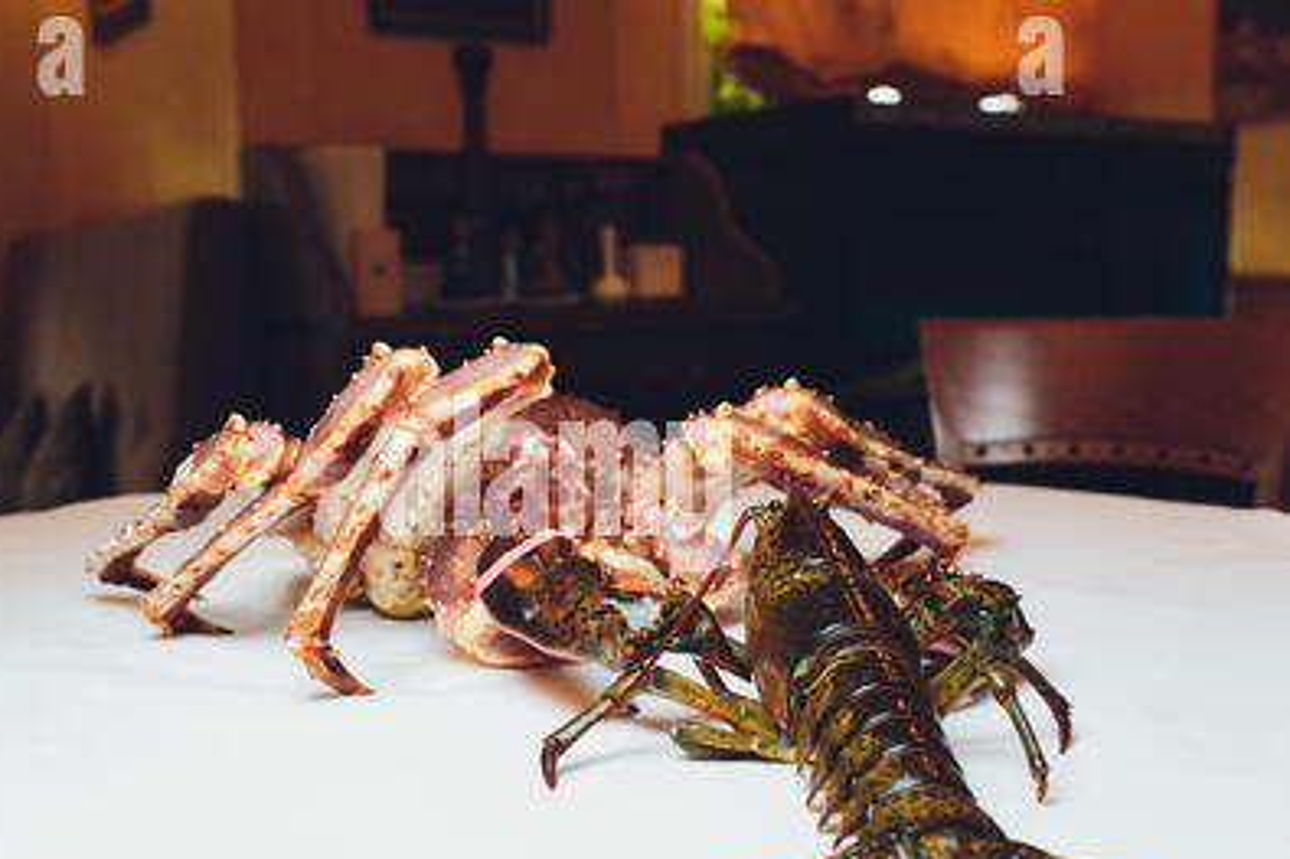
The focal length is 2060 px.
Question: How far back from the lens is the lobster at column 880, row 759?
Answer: 78.0 centimeters or so.

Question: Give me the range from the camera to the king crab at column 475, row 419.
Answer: Maybe 100.0 centimeters.

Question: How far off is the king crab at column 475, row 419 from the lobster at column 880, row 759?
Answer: It's about 30.7 centimeters.

